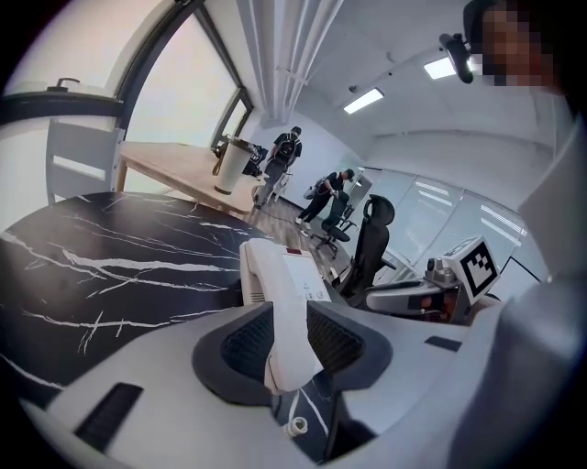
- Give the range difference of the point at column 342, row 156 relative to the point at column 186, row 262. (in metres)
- 3.59 m.
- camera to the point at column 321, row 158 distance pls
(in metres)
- 3.81 m.
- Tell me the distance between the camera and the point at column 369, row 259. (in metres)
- 0.80 m.
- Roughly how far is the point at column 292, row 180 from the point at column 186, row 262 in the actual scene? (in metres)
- 4.25 m.
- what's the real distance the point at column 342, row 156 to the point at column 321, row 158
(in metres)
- 0.69 m.
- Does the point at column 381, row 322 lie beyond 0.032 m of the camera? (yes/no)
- Yes.
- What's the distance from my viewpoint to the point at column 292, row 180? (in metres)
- 4.09 m.
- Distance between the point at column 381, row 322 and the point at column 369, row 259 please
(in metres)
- 0.87 m.
